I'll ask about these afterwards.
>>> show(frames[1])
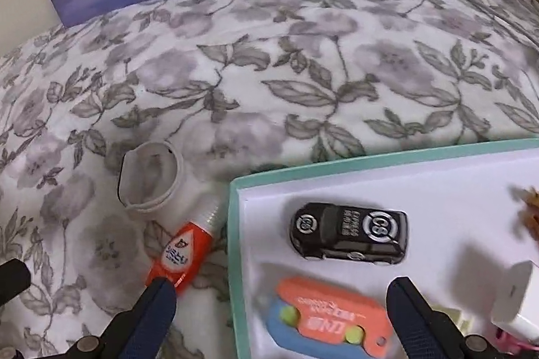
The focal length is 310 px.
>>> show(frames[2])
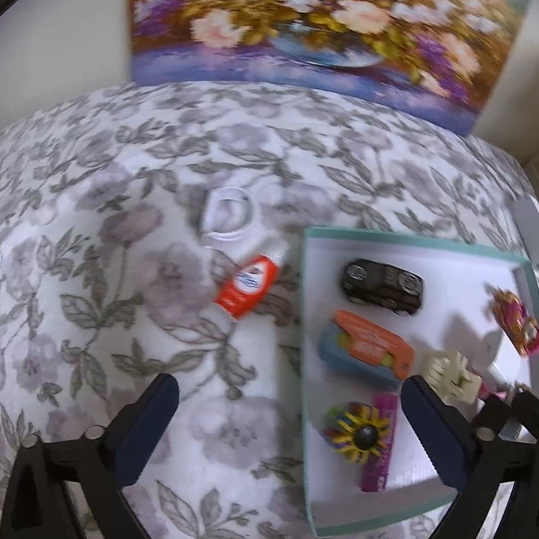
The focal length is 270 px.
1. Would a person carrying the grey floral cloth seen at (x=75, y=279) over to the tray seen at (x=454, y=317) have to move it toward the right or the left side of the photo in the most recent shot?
right
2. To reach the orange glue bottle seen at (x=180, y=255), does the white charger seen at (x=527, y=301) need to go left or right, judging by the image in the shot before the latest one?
left
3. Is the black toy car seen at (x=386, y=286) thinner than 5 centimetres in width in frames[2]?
yep
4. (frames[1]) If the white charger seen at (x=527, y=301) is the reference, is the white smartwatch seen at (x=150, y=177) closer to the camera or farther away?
farther
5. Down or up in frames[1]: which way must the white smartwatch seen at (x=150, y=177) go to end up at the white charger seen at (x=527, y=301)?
down
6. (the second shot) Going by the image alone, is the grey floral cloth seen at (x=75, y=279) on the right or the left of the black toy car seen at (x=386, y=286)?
left
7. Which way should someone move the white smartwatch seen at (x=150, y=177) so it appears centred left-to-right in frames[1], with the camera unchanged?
right
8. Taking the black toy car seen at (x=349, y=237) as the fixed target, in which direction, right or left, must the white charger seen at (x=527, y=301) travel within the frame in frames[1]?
left
